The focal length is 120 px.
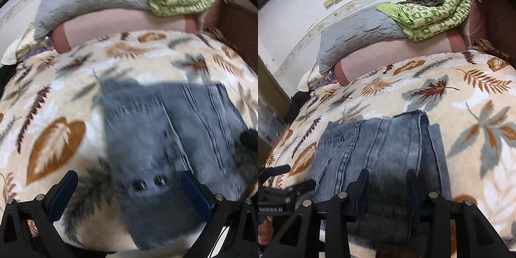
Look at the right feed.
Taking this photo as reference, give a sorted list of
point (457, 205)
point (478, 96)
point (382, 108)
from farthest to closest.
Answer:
point (382, 108) → point (478, 96) → point (457, 205)

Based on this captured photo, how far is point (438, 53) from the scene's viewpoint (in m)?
0.50

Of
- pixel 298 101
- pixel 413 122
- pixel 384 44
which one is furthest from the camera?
pixel 298 101

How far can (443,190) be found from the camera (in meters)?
0.12

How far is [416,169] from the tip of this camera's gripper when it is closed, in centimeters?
3.4

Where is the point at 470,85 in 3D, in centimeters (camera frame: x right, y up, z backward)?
(21.7, 11.8, -24.8)

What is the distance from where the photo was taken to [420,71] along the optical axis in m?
0.41

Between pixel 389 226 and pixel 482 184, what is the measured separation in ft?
0.41

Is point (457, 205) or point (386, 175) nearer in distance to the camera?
point (457, 205)

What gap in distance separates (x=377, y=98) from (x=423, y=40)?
0.43 metres

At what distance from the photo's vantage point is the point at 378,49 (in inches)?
22.47

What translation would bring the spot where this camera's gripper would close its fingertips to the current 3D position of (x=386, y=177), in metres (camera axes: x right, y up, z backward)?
(-0.001, -0.008, -0.008)

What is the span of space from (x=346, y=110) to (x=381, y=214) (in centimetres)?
36.9

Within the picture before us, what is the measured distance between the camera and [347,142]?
7.50 inches

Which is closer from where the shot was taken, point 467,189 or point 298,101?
point 467,189

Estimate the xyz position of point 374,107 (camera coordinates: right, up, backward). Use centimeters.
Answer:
(-3.5, 6.3, -34.7)

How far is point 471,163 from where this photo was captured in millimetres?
135

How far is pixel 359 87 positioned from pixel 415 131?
44.4cm

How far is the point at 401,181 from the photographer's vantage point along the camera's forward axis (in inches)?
5.02

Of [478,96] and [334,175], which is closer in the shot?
[334,175]

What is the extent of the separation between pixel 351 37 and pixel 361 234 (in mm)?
780

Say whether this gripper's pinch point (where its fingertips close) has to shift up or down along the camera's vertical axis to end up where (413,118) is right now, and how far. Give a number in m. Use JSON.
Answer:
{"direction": "up", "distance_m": 0.065}

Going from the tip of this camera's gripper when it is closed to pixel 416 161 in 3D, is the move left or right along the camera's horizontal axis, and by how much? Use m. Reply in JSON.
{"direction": "right", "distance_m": 0.035}

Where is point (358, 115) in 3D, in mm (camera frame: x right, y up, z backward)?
(-85, 42, -355)

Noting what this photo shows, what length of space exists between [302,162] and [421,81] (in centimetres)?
44.5

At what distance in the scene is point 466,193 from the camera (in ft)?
0.37

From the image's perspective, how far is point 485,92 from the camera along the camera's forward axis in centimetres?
21.4
